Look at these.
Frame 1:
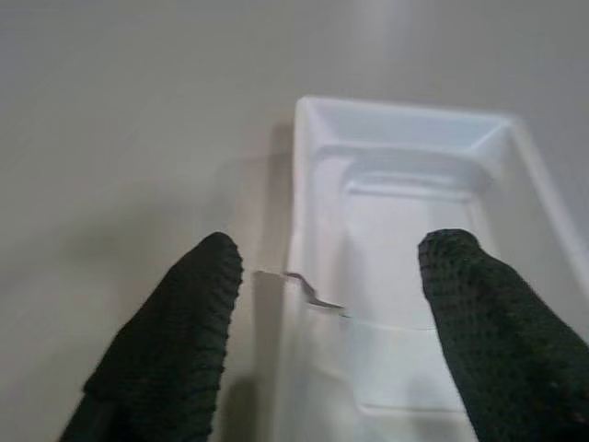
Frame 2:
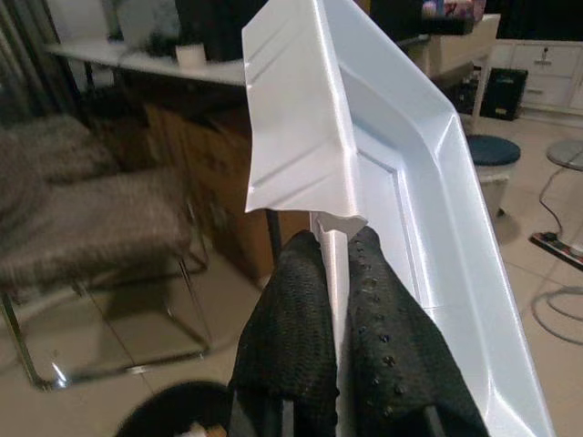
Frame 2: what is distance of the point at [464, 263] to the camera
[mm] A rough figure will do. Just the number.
198
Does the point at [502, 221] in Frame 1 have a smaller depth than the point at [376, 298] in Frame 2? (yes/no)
No
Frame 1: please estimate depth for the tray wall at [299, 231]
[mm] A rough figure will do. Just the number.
145
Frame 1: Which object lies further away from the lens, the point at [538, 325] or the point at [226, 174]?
point at [226, 174]
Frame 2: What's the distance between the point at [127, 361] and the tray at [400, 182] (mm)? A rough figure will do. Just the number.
1010
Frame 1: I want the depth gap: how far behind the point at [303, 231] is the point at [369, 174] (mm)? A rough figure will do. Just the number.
44
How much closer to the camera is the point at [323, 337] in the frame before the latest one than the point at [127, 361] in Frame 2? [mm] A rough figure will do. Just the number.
835
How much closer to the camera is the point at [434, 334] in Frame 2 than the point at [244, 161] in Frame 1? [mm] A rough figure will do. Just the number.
136
